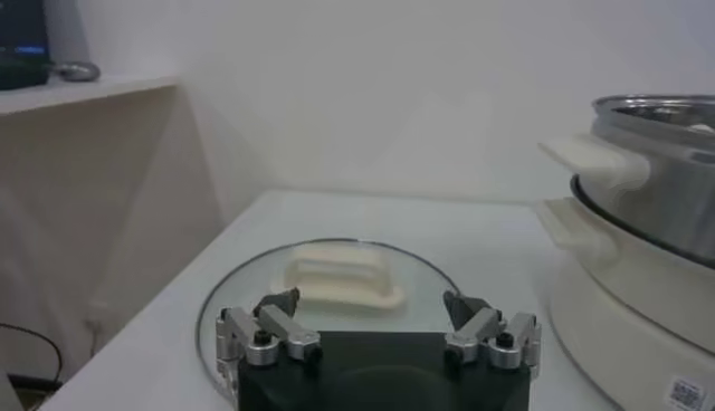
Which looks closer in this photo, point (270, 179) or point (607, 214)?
point (607, 214)

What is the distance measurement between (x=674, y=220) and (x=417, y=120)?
443 millimetres

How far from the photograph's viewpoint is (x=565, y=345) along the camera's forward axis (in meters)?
0.337

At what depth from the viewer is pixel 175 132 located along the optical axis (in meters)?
0.710

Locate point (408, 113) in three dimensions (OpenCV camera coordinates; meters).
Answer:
(0.084, -0.160, 0.627)

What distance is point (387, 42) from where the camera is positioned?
589 millimetres

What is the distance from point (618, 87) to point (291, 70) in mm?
522

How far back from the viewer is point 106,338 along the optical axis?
0.986 metres

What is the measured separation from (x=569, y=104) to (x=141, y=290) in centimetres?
99.2

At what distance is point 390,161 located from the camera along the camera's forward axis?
0.664 meters

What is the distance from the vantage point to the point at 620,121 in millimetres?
257

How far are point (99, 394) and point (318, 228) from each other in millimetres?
328

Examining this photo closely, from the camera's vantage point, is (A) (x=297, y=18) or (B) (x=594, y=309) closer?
(B) (x=594, y=309)

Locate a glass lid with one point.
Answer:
(335,277)

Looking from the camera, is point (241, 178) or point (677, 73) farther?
point (241, 178)

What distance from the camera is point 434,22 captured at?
56.6cm

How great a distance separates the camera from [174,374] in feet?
1.077

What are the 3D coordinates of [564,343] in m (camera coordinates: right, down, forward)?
(0.191, 0.127, 0.340)
